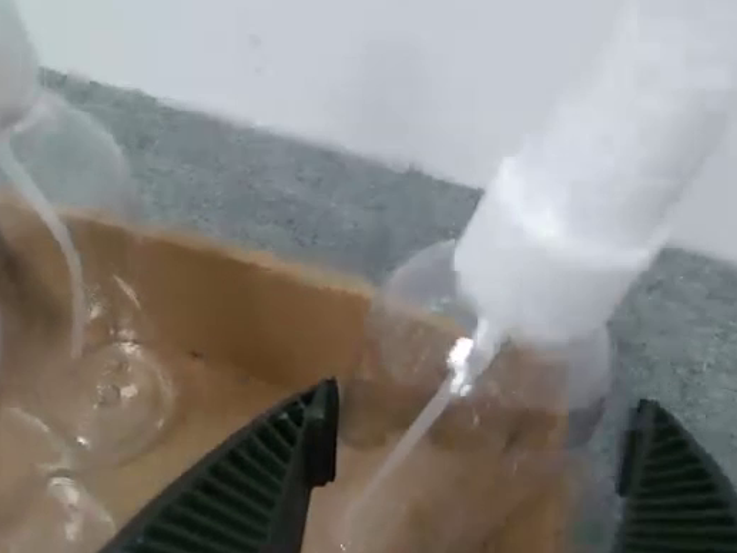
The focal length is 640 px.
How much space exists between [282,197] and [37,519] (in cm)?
15.2

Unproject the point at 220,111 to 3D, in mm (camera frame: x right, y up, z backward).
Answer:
(-70, 78, -309)

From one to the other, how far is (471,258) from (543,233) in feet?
0.05

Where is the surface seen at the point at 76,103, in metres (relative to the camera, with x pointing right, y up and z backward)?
(-0.140, 0.083, -0.315)

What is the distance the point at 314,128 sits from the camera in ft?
0.98

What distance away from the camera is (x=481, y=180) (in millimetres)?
286

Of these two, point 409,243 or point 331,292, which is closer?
point 331,292

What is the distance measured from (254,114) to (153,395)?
15.1 centimetres

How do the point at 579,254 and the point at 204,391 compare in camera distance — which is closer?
the point at 579,254

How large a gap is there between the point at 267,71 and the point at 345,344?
152mm

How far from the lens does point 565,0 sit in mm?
222

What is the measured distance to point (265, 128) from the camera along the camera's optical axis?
307mm

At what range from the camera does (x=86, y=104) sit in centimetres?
31.4

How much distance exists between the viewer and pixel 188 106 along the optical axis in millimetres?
312

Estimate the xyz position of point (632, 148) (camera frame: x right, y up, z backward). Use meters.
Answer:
(0.033, 0.016, -0.079)

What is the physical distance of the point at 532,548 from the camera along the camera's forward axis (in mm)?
142

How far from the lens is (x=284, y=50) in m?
0.27

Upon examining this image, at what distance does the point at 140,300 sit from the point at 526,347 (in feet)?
0.44

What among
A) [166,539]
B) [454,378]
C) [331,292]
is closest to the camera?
[166,539]

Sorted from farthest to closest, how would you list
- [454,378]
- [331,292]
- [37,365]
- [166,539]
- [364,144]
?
[364,144] → [37,365] → [331,292] → [454,378] → [166,539]

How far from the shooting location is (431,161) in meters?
0.29

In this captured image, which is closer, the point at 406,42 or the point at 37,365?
the point at 37,365

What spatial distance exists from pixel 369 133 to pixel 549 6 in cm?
9.5
